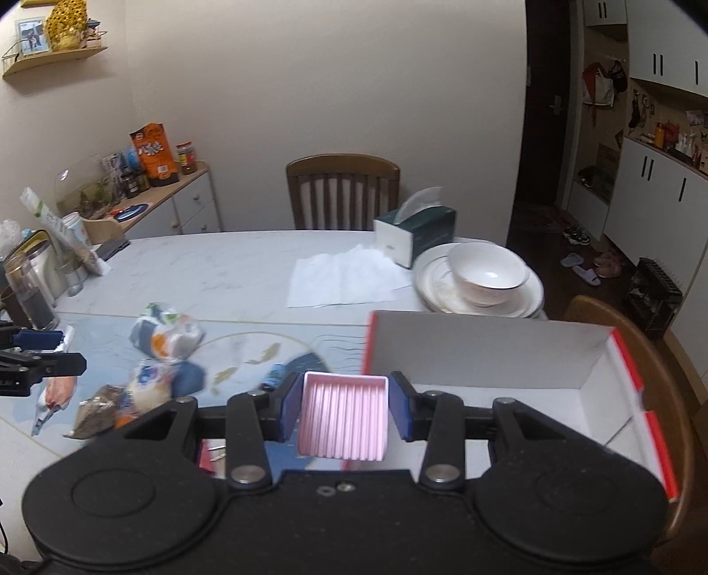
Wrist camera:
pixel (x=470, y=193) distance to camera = 1.23 meters.
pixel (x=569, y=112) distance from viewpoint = 2.05 meters.
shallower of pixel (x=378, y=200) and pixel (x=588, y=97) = Pixel (x=378, y=200).
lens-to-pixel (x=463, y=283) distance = 0.40 meters.
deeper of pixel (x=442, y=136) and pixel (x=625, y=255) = Pixel (x=625, y=255).
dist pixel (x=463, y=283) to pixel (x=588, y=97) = 2.83 meters.
